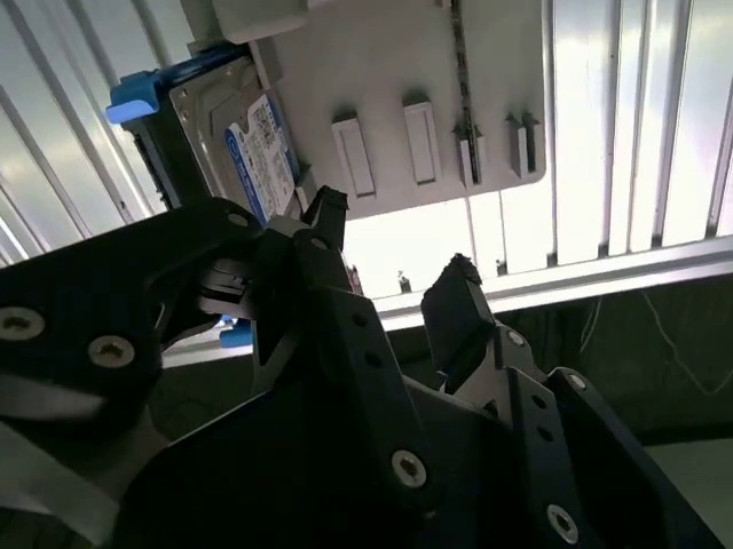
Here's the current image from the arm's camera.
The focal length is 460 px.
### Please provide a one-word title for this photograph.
Robotics

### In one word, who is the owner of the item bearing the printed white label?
Unknown

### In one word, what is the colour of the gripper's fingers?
Black

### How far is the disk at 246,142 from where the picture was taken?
21.8 cm

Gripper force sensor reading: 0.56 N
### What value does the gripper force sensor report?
The gripper force sensor reports 0.56 N.

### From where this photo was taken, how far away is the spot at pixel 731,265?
35.9 cm

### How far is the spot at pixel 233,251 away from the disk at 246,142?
13.6 cm

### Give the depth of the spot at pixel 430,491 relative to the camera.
6.2 cm

